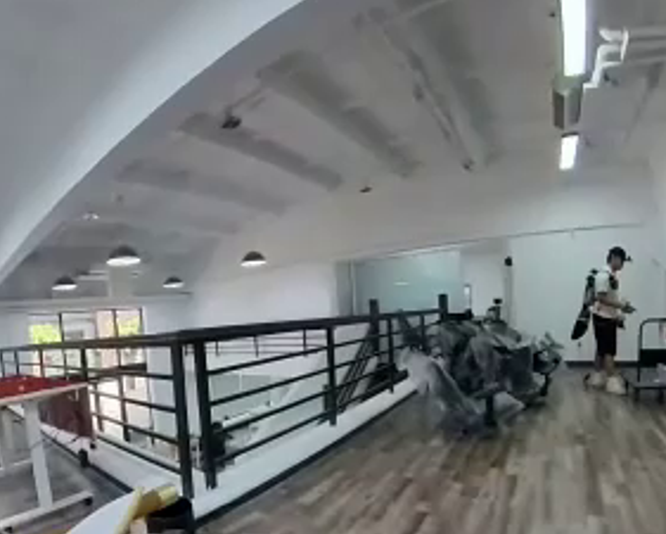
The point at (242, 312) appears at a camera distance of five hundred forty-six centimetres.
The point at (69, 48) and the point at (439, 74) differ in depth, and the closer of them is the point at (69, 48).
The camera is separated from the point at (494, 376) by three hundred fifty-four centimetres.
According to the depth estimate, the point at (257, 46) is one hundred forty-three centimetres from the camera.
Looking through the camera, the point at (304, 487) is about one hundred ninety-one centimetres away.
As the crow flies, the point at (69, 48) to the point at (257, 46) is two hundred thirty-six centimetres.
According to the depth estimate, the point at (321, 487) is one hundred ninety-one centimetres from the camera.
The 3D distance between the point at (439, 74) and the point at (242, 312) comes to four hundred four centimetres.
